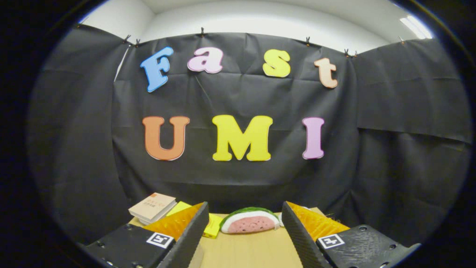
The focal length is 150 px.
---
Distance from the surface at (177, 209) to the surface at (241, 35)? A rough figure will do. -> 136 cm.
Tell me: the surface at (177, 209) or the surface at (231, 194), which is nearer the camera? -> The surface at (177, 209).
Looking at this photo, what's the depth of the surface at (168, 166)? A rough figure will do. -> 87 cm.
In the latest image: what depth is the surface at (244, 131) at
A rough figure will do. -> 91 cm.
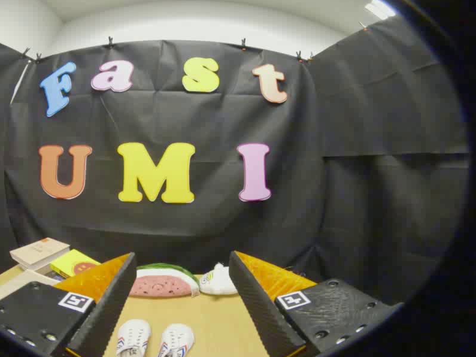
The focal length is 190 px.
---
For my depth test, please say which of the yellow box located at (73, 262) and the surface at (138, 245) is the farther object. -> The surface at (138, 245).
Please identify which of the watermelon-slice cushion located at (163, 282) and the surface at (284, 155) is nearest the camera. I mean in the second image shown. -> The watermelon-slice cushion located at (163, 282).
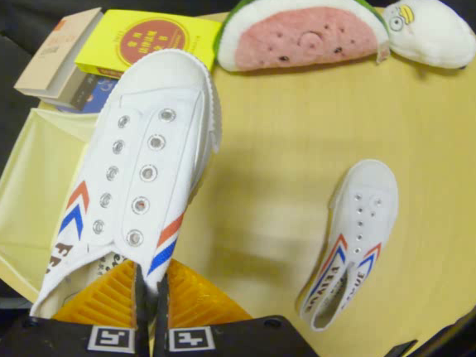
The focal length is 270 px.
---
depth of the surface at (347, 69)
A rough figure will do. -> 41 cm.
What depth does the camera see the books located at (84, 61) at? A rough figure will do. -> 39 cm.
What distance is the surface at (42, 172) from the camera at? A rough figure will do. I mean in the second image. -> 60 cm.
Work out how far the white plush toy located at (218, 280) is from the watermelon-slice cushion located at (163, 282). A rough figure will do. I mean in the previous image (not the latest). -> 19 cm.
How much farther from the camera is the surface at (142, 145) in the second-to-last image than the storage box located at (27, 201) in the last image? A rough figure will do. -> 44 cm.
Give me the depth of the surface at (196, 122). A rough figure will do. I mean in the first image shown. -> 90 cm.
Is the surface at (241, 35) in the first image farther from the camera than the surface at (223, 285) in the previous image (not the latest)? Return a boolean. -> True
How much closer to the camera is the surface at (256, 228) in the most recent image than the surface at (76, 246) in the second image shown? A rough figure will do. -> 29 cm.
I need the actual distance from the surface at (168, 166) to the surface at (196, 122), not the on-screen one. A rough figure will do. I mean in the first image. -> 37 cm.
